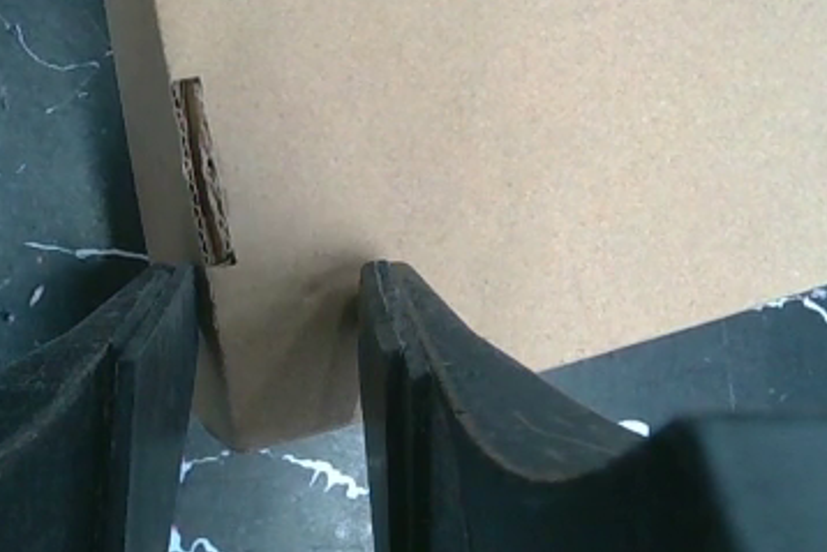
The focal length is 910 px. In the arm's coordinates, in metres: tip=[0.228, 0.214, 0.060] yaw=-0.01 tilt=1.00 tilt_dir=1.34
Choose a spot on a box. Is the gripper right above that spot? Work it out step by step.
Box: pixel (553, 5)
Going straight down, the gripper lands at: (271, 283)
Gap right in the image: about 0.052 m
Gap up in the image: about 0.050 m
Image right, in the arm's axes = (cos(yaw), sin(yaw)) = (cos(-0.01), sin(-0.01)) = (1.000, -0.010)
Image up, in the arm's axes = (-sin(yaw), cos(yaw)) = (0.010, 1.000)
Move = gap right * image right + gap up * image up = 0.052 * (1.000, -0.010) + 0.050 * (0.010, 1.000) = (0.052, 0.049) m
Goal = tip + move = (0.228, 0.214) + (0.052, 0.049) = (0.280, 0.263) m
Distance to move = sqrt(0.052^2 + 0.049^2) = 0.071 m
Lined up (within 0.02 m)? 0.071 >= 0.02, so no
